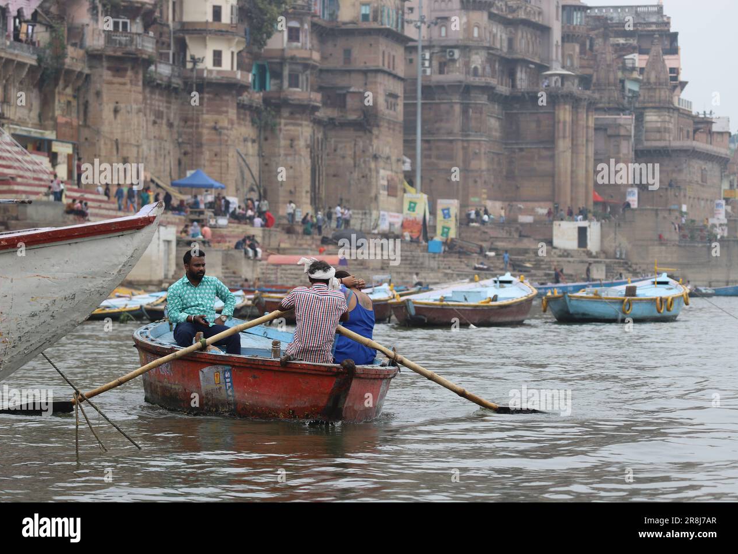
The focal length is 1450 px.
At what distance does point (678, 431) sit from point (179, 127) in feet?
153

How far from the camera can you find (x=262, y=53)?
229 feet

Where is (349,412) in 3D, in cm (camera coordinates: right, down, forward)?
(-22, 154, 1656)

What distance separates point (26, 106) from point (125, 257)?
125 feet

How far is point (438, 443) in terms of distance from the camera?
16.1 m

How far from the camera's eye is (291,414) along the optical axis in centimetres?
1653

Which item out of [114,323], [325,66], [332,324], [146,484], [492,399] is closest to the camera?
[146,484]

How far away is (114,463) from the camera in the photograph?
567 inches

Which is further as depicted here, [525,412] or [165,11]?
[165,11]

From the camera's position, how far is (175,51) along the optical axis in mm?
61908

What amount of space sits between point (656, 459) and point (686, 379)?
31.4 feet

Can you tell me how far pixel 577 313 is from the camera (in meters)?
42.9

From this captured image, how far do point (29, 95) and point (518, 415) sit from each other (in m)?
36.0

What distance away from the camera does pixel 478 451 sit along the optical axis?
1548 cm

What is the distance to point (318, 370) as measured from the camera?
52.6 feet

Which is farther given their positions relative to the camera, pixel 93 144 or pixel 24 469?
pixel 93 144

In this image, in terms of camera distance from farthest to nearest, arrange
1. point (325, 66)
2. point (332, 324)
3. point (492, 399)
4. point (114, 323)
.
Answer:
point (325, 66), point (114, 323), point (492, 399), point (332, 324)

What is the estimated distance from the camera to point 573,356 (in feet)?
98.0

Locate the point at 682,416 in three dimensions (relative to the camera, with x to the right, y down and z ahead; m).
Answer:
(4.07, 1.81, 18.84)

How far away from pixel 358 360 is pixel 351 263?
135 feet

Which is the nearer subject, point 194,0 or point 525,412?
point 525,412

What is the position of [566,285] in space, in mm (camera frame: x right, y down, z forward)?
(7416, 336, 54436)

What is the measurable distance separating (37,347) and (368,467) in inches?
141
